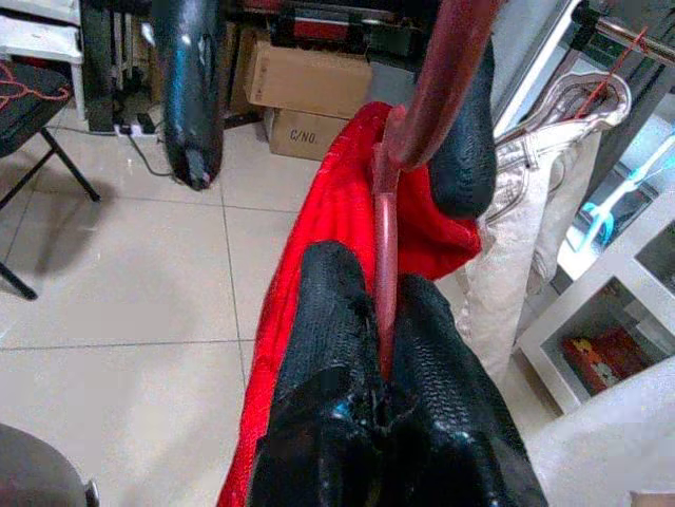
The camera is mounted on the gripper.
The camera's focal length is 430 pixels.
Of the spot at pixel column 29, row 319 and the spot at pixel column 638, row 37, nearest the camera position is the spot at pixel column 638, row 37.
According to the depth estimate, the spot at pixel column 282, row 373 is 0.064 m from the camera.
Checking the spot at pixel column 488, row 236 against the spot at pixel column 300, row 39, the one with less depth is the spot at pixel column 300, row 39.
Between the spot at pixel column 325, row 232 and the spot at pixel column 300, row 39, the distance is 0.076 m.
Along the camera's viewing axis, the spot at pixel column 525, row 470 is 0.055 m out.
